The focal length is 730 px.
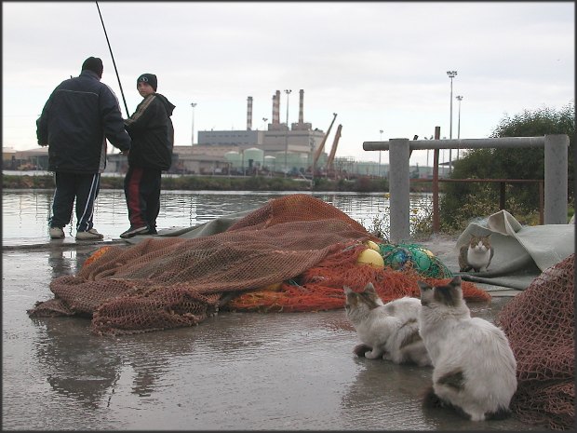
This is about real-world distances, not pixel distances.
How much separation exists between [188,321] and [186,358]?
31.5 inches

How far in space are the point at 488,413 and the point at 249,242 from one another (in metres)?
3.44

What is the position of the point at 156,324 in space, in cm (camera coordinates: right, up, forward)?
(-88, -72, 488)

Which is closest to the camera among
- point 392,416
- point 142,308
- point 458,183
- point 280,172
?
point 392,416

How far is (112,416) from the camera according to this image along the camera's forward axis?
3.22m

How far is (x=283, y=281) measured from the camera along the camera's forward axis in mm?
5918

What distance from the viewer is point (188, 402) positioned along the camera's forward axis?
3406mm

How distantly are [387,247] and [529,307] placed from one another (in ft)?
8.88

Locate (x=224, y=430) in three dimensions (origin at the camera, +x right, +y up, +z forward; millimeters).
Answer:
(-268, -900, 3062)

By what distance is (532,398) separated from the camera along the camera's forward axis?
3.53 meters

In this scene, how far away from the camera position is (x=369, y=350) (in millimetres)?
4293

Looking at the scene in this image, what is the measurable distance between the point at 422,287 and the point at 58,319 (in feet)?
8.99

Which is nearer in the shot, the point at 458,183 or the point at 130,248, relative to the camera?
the point at 130,248

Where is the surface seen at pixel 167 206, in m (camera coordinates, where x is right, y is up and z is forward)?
(-2.93, 0.25, 17.70)

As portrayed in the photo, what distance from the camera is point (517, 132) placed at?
15.2 m

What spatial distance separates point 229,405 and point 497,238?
4775mm

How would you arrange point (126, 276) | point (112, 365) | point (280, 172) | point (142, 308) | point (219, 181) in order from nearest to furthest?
point (112, 365)
point (142, 308)
point (126, 276)
point (219, 181)
point (280, 172)

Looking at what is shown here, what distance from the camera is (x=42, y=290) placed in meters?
6.17

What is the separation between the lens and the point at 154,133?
9867 mm

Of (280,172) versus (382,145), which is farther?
(280,172)

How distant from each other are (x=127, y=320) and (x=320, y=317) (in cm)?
139

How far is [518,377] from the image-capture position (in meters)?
3.60

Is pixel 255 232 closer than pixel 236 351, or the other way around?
pixel 236 351
